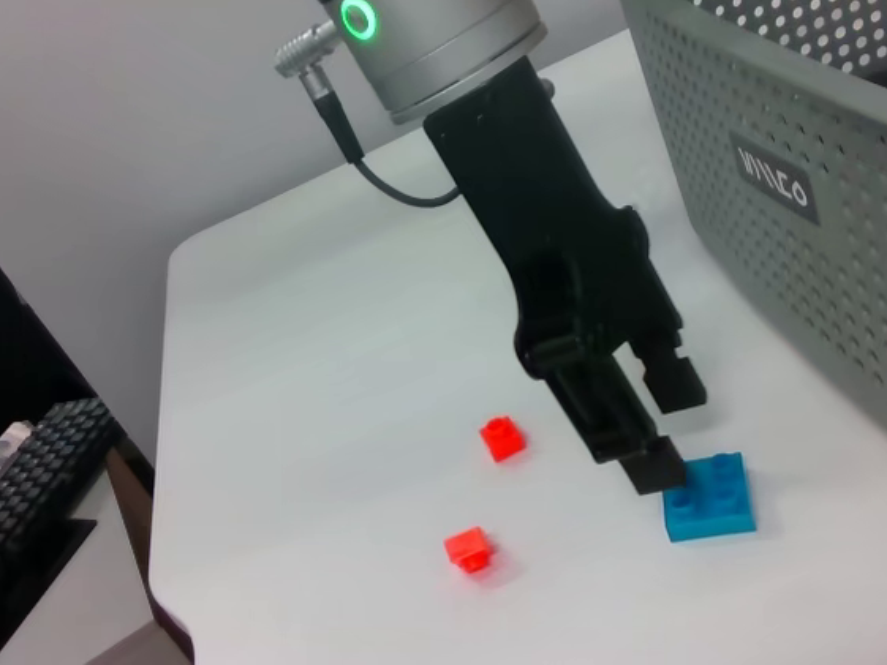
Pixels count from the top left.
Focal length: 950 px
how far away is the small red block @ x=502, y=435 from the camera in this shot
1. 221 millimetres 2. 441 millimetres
2
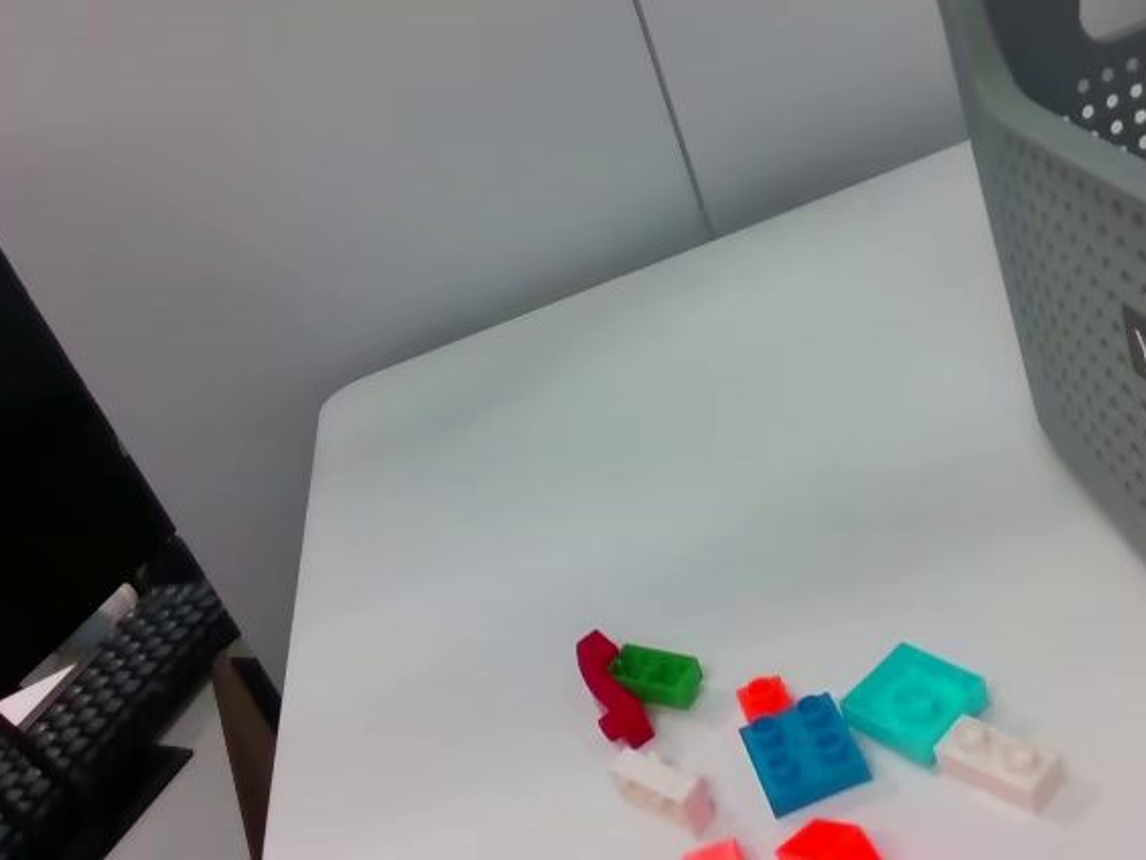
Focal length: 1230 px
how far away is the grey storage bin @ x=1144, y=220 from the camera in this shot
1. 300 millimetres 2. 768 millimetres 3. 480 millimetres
1
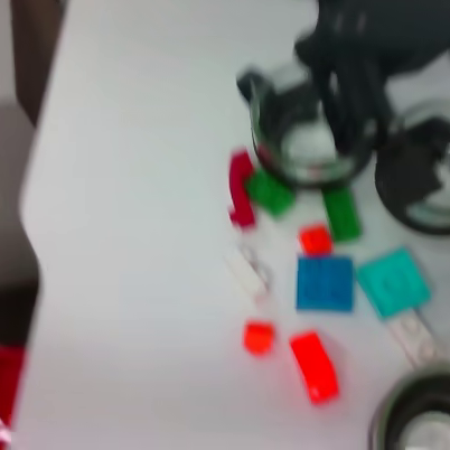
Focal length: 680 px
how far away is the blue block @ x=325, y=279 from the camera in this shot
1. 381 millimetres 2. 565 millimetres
1
